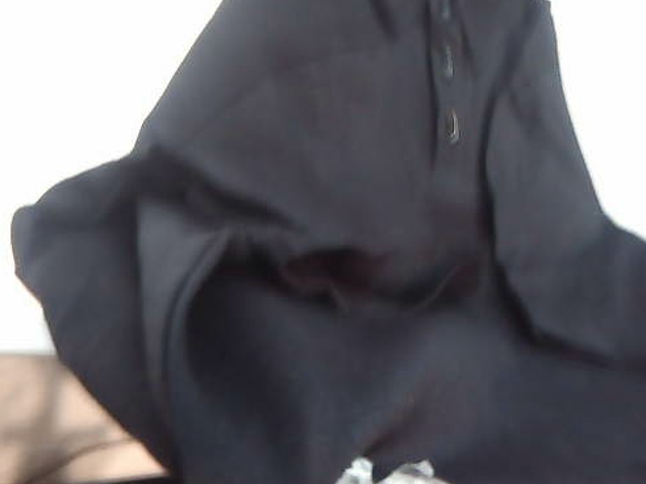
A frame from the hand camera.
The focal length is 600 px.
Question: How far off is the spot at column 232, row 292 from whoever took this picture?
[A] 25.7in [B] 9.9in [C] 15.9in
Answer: B

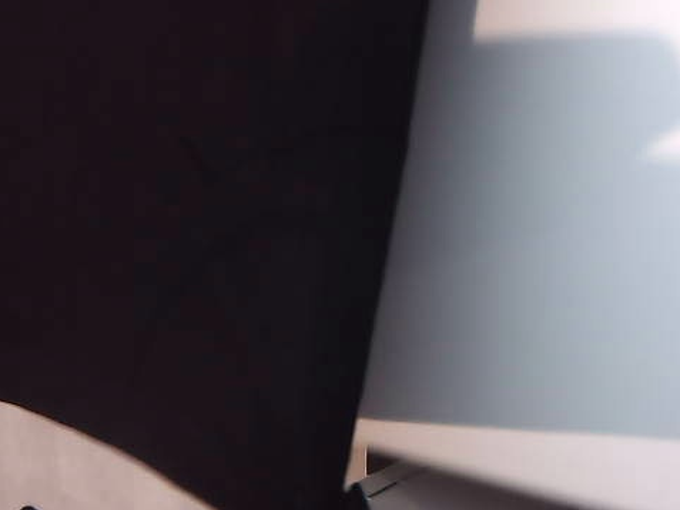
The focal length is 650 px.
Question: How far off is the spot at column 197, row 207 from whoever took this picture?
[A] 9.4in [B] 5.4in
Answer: A

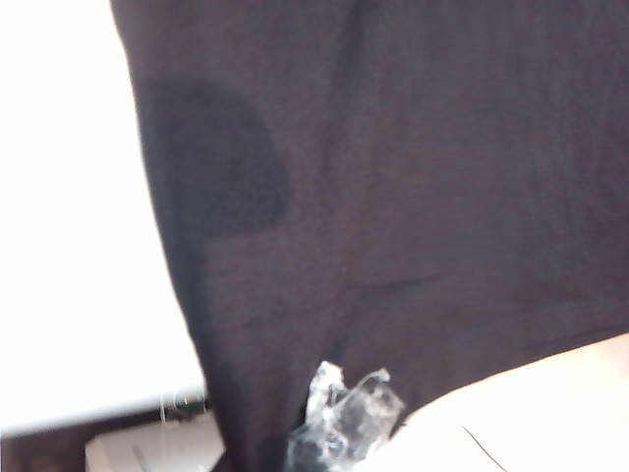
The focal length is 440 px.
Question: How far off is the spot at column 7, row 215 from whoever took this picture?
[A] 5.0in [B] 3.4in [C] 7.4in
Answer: A

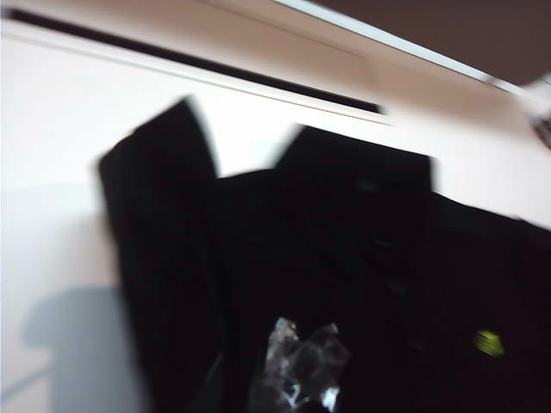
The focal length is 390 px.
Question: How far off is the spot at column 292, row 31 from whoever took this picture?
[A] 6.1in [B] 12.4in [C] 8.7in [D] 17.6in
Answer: D

